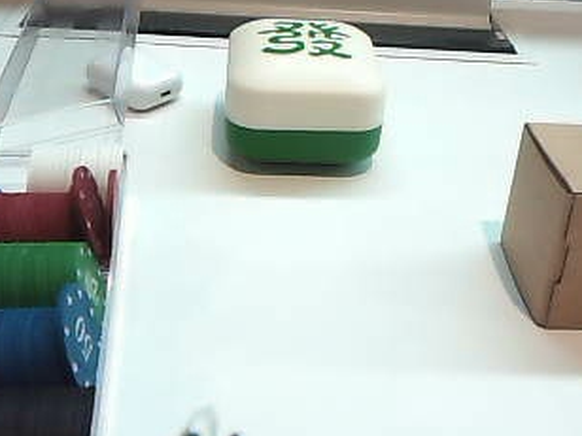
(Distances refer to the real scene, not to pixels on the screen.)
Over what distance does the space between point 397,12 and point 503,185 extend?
27.4 centimetres

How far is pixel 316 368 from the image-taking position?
1.132 ft

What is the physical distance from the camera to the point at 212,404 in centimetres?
32.6

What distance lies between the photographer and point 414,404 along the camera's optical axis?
0.333 metres

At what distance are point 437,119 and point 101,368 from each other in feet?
0.978

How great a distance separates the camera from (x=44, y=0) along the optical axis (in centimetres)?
65.6

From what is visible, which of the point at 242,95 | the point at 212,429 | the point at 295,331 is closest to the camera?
the point at 212,429

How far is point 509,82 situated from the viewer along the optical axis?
593 mm

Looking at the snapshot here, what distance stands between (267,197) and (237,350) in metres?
0.115

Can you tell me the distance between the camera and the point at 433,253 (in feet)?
1.360

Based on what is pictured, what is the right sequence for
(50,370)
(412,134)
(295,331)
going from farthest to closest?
(412,134), (295,331), (50,370)

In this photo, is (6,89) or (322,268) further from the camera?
(6,89)

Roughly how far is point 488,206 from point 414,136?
0.265 ft

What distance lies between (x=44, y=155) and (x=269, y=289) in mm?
119

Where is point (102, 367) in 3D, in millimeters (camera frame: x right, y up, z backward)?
(-68, -54, -319)

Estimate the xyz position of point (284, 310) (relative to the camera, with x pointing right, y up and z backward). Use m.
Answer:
(-0.003, -0.039, -0.372)

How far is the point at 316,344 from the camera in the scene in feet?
1.170

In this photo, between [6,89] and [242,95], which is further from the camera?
[6,89]

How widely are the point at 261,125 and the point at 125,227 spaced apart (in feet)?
0.292

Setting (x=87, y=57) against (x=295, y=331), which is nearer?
(x=295, y=331)

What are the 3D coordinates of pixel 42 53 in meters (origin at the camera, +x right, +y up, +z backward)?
(-0.168, 0.111, -0.572)

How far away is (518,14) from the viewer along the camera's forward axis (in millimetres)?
715

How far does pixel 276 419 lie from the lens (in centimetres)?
32.2
